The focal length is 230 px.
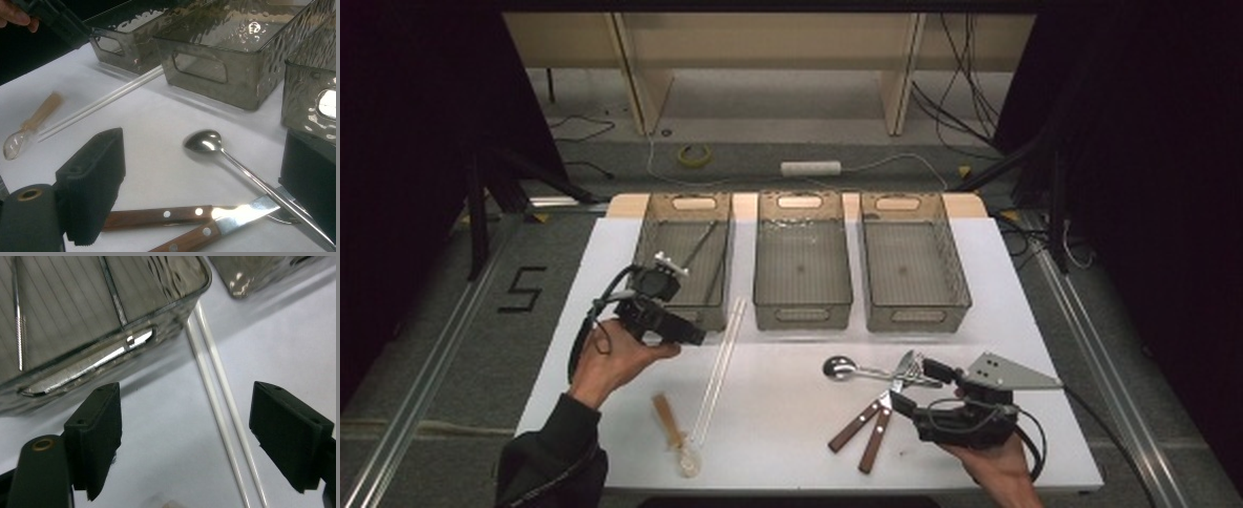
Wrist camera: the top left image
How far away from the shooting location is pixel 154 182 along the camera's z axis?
0.228 m

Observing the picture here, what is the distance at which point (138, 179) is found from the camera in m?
0.235

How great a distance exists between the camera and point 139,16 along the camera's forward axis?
1.676 feet

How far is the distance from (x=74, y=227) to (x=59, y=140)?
0.895 feet

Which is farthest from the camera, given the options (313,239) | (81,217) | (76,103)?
(76,103)

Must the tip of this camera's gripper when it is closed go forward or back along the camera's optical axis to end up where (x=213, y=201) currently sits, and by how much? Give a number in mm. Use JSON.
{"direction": "forward", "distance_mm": 87}

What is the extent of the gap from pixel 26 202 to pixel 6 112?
0.421 metres

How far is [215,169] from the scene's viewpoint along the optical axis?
221mm

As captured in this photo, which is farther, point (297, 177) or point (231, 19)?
point (231, 19)

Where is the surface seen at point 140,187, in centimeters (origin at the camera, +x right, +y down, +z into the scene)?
(-2.7, 6.1, 22.8)

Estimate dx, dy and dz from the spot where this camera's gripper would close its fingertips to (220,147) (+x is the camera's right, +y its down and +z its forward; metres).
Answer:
(0.038, 0.015, 0.118)

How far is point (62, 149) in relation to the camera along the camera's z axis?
0.983 feet

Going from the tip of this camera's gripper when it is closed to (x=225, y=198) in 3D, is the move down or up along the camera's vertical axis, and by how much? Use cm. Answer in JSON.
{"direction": "down", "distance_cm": 5.7}

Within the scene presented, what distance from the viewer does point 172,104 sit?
1.029 ft

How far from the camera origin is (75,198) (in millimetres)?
67

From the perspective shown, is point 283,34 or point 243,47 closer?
point 283,34

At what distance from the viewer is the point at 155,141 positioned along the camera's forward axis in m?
0.270

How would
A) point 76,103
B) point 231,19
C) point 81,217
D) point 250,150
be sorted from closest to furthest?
1. point 81,217
2. point 250,150
3. point 76,103
4. point 231,19

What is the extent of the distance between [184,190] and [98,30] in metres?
0.320

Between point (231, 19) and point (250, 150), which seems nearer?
point (250, 150)

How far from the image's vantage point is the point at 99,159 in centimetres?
7.5

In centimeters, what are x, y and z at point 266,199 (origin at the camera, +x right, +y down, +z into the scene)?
(7.9, 5.9, 17.8)

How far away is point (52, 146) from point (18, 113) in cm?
13.9

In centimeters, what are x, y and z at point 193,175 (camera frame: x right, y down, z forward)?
(2.5, 4.9, 22.2)

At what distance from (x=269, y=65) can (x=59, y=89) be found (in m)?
0.356

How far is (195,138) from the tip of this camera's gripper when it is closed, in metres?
0.136

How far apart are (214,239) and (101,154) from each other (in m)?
0.131
